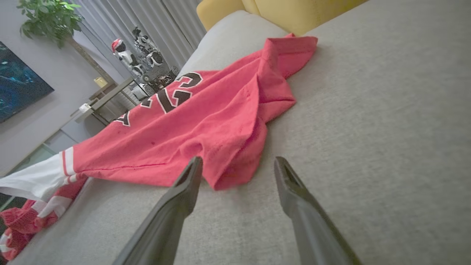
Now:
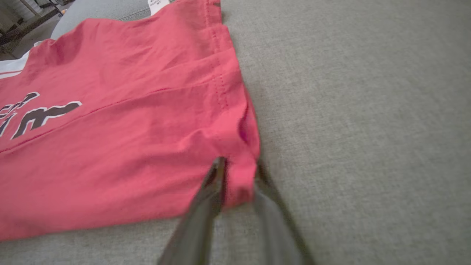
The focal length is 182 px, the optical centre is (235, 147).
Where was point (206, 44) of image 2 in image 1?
[282, 67]
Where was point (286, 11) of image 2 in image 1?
[335, 39]
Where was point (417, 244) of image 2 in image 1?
out of view
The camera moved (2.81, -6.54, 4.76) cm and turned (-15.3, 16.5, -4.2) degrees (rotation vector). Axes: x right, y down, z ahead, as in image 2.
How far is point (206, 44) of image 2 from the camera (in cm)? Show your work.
In image 1: (282, 67)
Lens distortion: small
Corrected for the turn = (282, 67) rotated by (15.3, -16.5, 4.2) degrees = (240, 7)
Disparity in y = 7 − 44 = -37 px
Pixels from centre = 7 − 147 = -140 px
Depth = (focal length × move down − pixels from centre × move ahead) / disparity = (182 × (-6.54) − (-140) × 4.76) / (-37) = (-1190.28 − (-666.4)) / (-37) = -523.88 / (-37) = 14.2 cm
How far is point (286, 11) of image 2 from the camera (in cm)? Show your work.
In image 1: (335, 39)
Lens distortion: small
Corrected for the turn = (335, 39) rotated by (15.3, -16.5, 4.2) degrees = (297, -13)
Disparity in y = -13 − 11 = -24 px
Pixels from centre = -13 − 147 = -160 px
Depth = (focal length × move down − pixels from centre × move ahead) / disparity = (182 × (-6.54) − (-160) × 4.76) / (-24) = (-1190.28 − (-761.6)) / (-24) = -428.68 / (-24) = 17.9 cm
